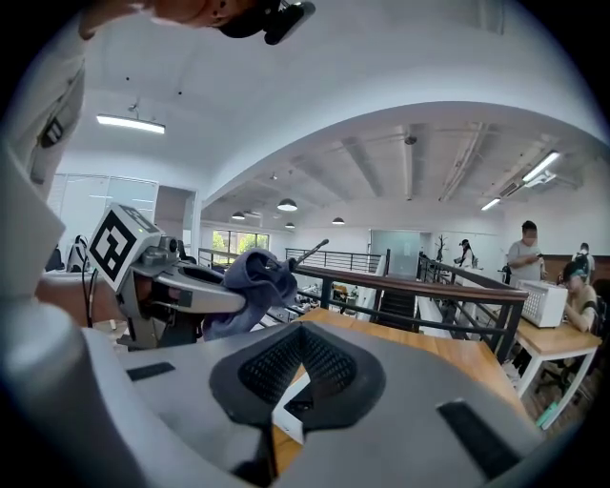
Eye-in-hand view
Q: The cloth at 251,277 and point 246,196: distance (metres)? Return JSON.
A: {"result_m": 6.7}
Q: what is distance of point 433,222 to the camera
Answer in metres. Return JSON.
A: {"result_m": 4.6}
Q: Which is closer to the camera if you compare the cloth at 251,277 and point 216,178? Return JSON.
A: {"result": "cloth at 251,277"}
